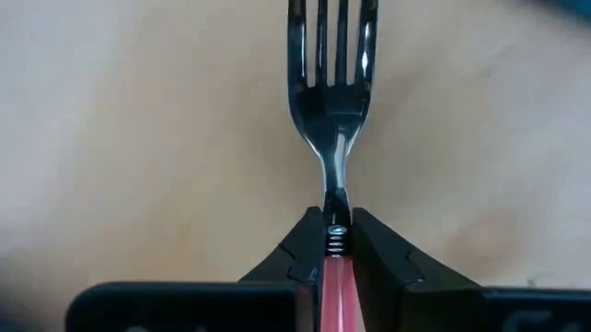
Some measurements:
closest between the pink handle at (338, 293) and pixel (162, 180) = the pink handle at (338, 293)
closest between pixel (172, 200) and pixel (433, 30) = pixel (433, 30)
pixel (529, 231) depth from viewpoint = 13.6 cm
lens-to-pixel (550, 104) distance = 12.2 cm
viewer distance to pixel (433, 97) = 12.5 cm
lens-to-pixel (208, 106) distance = 13.1 cm
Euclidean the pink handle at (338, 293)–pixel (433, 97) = 8.8 cm
